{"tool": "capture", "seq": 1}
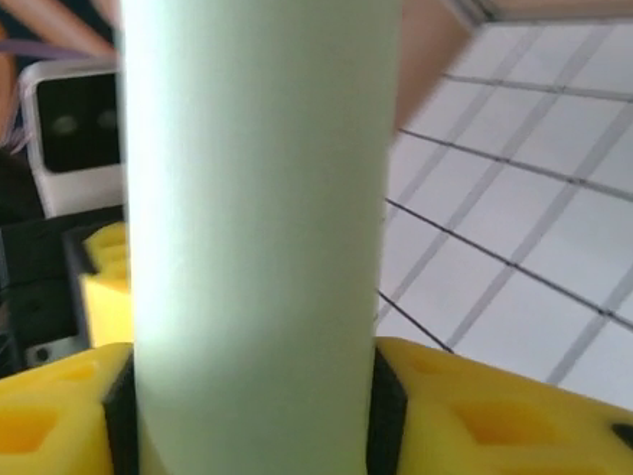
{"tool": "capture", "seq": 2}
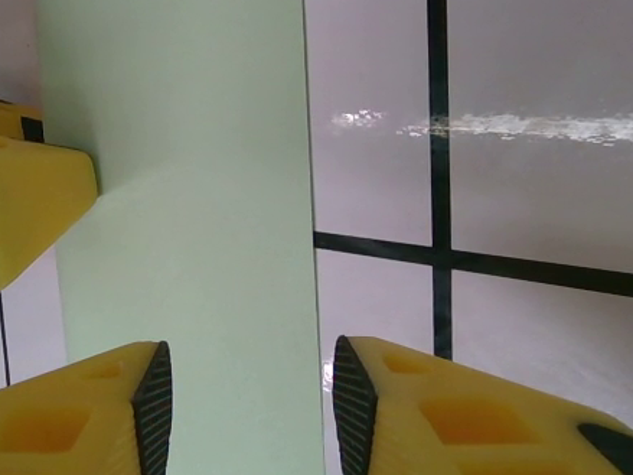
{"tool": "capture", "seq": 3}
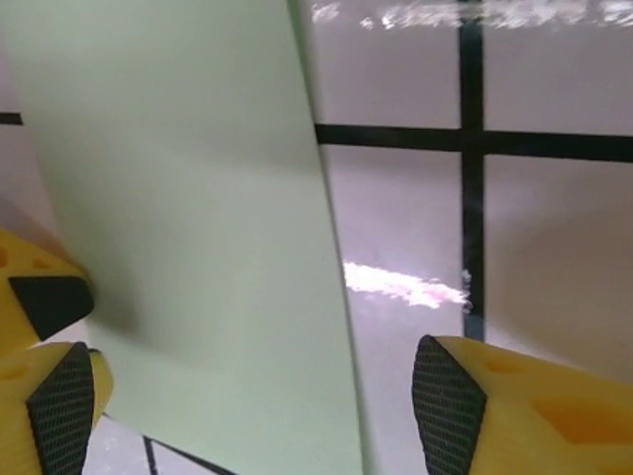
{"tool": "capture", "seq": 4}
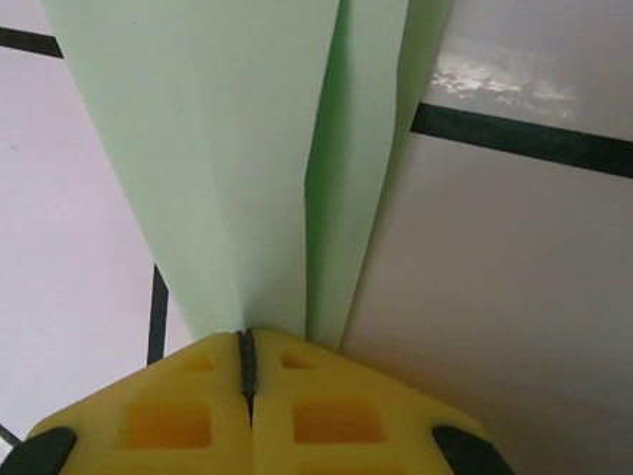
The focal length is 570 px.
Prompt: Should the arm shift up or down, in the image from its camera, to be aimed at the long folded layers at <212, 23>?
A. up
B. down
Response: A

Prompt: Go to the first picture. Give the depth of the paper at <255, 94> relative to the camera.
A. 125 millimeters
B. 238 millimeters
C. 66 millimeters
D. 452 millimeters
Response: C

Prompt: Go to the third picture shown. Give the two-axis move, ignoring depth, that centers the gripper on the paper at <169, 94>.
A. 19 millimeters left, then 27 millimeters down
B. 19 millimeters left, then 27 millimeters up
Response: B

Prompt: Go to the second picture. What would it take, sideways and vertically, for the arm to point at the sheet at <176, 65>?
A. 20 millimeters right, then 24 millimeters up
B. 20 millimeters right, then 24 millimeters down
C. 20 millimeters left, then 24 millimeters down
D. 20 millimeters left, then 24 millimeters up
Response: D

